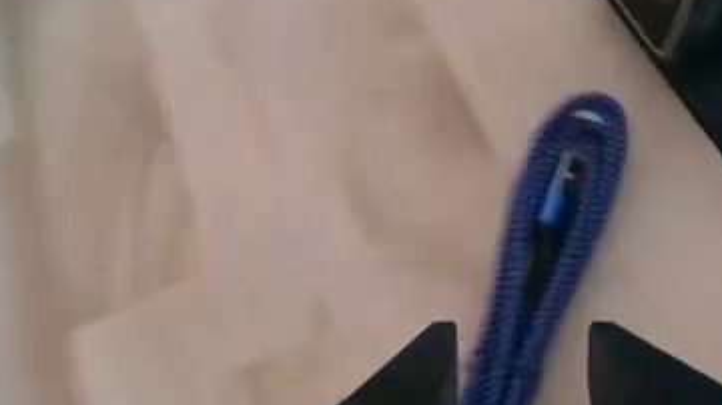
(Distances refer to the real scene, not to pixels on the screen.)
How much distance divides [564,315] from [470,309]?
0.025 m

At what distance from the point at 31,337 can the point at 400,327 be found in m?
0.112

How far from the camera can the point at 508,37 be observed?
209mm

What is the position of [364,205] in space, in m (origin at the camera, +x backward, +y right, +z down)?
(-0.196, 0.002, 0.001)

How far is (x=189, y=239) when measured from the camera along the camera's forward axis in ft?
0.681

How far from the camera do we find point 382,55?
8.63 inches

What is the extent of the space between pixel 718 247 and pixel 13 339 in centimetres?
20.6

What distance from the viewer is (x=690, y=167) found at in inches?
6.83

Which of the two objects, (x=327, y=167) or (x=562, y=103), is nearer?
(x=562, y=103)

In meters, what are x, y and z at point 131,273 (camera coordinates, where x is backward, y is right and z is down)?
(-0.208, -0.068, 0.022)

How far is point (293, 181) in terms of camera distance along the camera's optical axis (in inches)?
8.14

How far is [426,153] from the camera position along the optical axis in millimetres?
198

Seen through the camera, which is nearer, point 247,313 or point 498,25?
point 247,313

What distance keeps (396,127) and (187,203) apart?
0.069m

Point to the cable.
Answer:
[548, 241]

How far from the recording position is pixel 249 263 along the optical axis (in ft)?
0.651

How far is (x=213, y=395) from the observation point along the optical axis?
183 mm

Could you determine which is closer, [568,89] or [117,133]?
[568,89]
